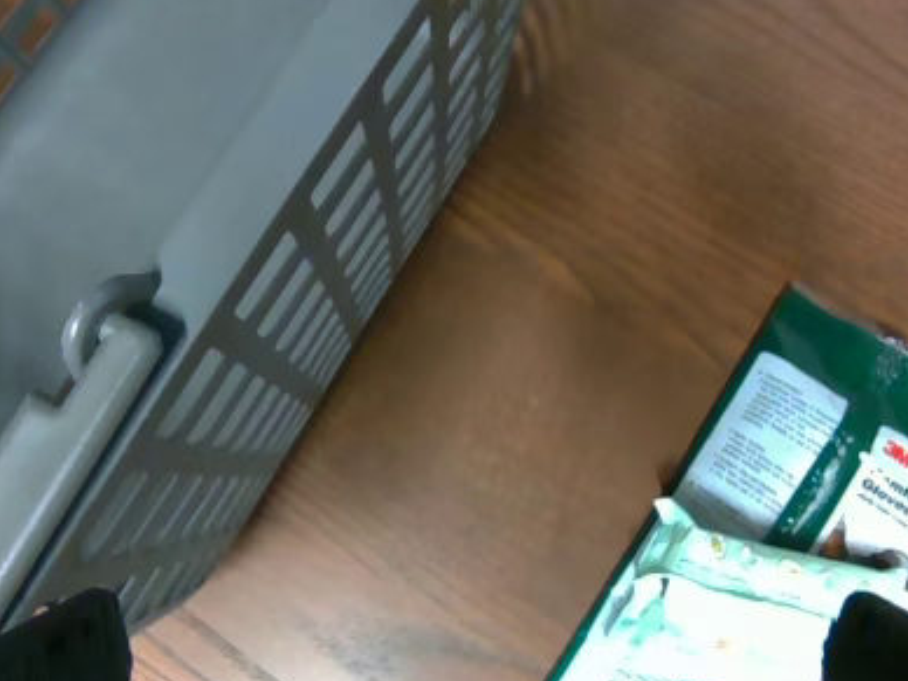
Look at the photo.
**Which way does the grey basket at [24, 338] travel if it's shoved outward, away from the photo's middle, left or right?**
left

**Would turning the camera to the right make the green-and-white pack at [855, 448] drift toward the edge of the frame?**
no

